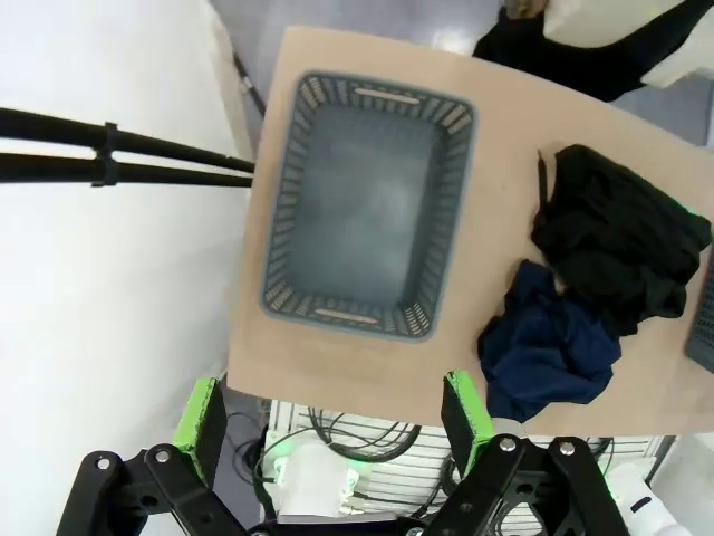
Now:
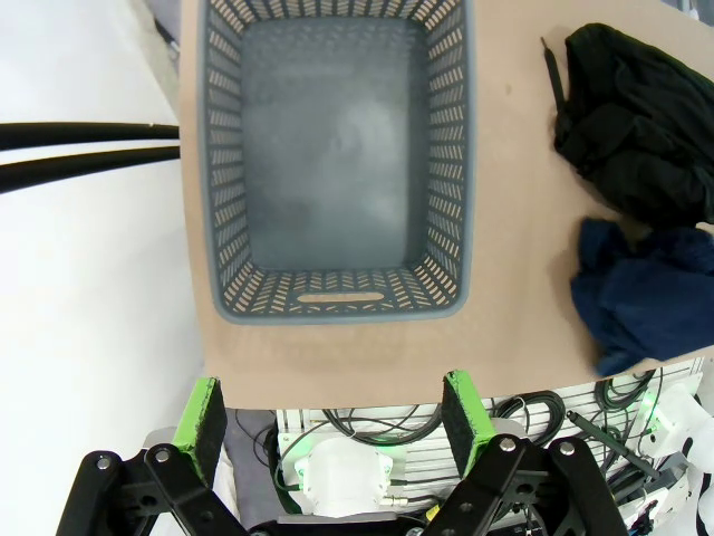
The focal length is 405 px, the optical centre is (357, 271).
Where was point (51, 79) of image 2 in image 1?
[141, 88]
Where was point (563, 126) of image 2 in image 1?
[540, 222]
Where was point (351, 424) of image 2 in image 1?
[331, 435]
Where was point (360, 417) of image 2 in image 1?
[340, 429]
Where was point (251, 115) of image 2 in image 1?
[311, 172]
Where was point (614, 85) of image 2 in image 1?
[583, 195]
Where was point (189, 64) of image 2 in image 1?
[271, 122]
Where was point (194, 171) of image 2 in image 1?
[264, 204]
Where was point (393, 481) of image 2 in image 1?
[355, 493]
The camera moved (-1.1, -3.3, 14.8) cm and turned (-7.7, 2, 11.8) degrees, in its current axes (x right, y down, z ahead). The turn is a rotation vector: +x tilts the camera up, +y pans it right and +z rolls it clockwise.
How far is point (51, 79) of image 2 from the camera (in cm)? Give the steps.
In image 1: (141, 88)
Lens distortion: too large to triangulate
Estimated depth ~ 60.9 cm
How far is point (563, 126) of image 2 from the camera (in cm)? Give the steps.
In image 1: (540, 222)
Lens distortion: too large to triangulate
Estimated depth ~ 41.2 cm
